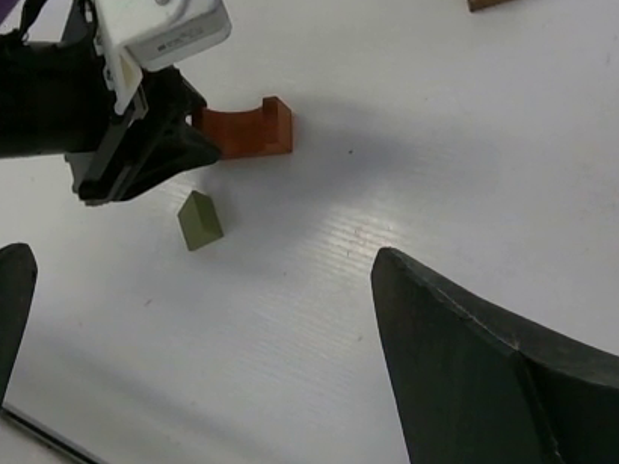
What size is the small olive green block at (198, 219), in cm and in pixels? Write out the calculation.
Physical span: about 3.5 cm
Opposite edges: (190, 193), (206, 243)
Span in the image = sqrt((206 - 190)^2 + (243 - 193)^2) = 52 px
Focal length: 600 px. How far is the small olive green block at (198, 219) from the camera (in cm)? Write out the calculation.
Depth = focal length * physical span / span in the image = 600 * 3.5 / 52 = 40.4 cm
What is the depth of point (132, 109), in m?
0.267
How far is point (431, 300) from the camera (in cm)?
10.8
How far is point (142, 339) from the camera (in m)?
0.403
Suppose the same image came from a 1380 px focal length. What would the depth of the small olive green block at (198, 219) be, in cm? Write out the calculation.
Depth = focal length * physical span / span in the image = 1380 * 3.5 / 52 = 92.9 cm
